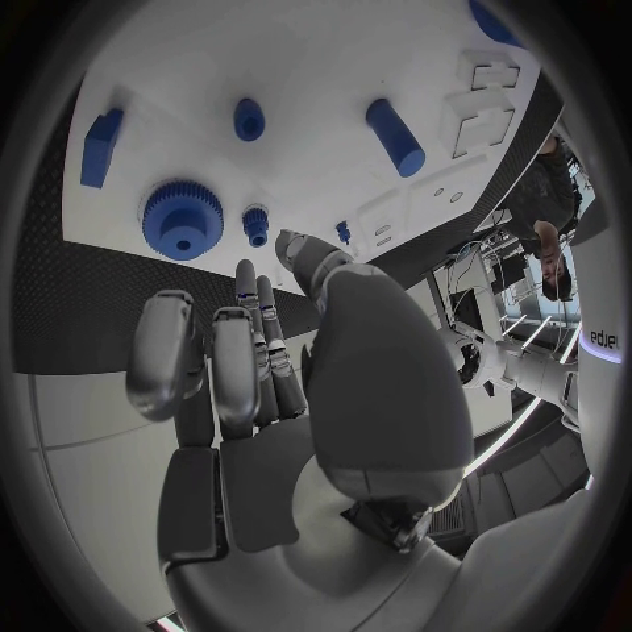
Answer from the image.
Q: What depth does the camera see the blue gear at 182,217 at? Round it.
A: 0.09 m from the camera.
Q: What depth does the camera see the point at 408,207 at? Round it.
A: Estimated at 0.20 m.
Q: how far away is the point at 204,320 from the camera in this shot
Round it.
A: Roughly 0.31 m.
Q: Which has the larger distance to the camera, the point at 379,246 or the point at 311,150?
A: The point at 379,246, I'd say.
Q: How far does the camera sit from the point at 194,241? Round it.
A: The depth is 0.11 m.
